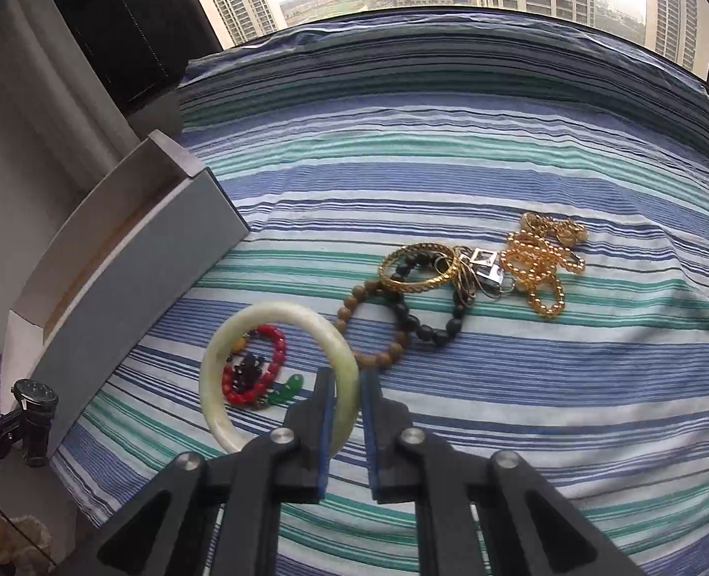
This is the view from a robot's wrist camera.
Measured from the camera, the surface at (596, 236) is 23.4 cm away.
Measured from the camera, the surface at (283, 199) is 35.0 cm away.
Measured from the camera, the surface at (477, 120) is 36.1 cm away.
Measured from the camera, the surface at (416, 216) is 29.4 cm away.
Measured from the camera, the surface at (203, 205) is 27.5 cm away.
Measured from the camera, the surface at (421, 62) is 40.0 cm away.
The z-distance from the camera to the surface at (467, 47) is 35.9 cm.
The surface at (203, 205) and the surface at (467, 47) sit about 45.9 cm from each other.
